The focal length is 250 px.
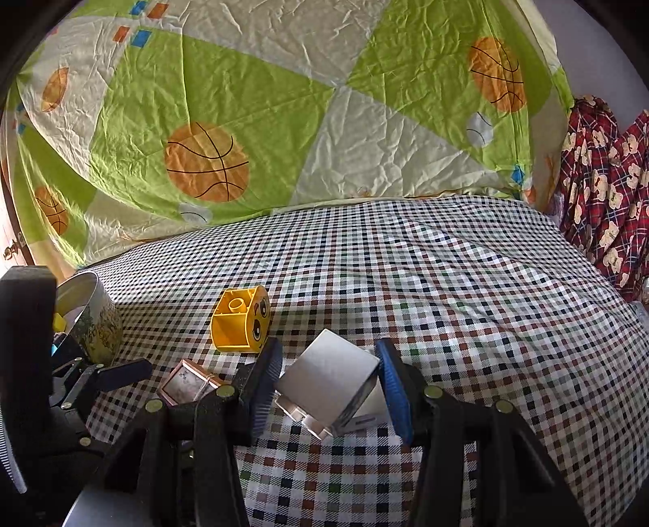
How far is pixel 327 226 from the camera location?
36.8 centimetres

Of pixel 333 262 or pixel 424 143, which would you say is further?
pixel 424 143

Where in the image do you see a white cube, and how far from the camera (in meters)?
(331, 374), 0.100 meters

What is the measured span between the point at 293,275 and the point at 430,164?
0.31m

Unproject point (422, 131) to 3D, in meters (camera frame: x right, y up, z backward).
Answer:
(0.158, 0.244, -0.340)

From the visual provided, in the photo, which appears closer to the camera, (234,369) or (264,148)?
(234,369)

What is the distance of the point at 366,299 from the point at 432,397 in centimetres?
16.0

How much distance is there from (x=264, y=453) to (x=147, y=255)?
1.511ft

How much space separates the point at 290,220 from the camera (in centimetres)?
41.4

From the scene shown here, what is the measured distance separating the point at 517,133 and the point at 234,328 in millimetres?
545

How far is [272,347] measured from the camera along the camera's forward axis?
10.7 cm

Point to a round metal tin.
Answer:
(97, 320)

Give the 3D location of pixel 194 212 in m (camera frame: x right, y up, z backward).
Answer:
(-0.256, 0.129, -0.420)

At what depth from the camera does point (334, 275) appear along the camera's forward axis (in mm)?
264

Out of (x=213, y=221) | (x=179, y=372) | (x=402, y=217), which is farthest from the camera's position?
(x=213, y=221)

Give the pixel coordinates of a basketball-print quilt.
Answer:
(325, 121)

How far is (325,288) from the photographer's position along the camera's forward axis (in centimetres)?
25.0

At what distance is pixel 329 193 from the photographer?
1.371ft

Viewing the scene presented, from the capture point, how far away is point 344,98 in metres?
0.31

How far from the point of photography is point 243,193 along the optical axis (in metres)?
0.40
